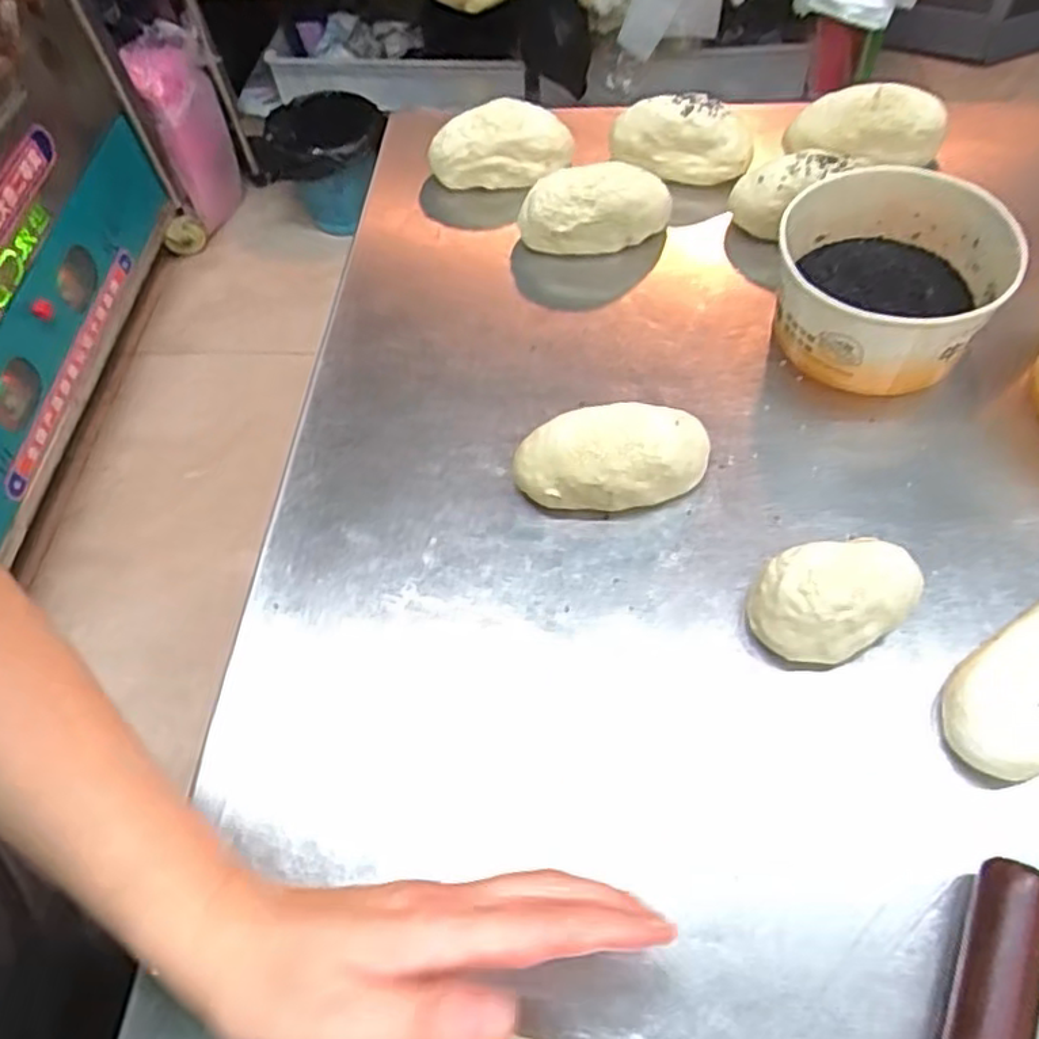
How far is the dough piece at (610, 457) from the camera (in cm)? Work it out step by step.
Edges: (511, 470), (710, 445)
Physical size ≈ 11.0 cm
Size in pixels = sqrt((710 - 511)^2 + (470 - 445)^2) = 201 px
Focal length ≈ 820 px
Depth = focal length * physical size / size in pixels = 820 * 11.0 / 201 = 44.9 cm
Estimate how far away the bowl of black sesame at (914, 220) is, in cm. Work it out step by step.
Edges: (778, 277), (1024, 277)
Physical size ≈ 14.7 cm
Size in pixels = 1024 - 778 = 246 px
Depth = focal length * physical size / size in pixels = 820 * 14.7 / 246 = 49.0 cm
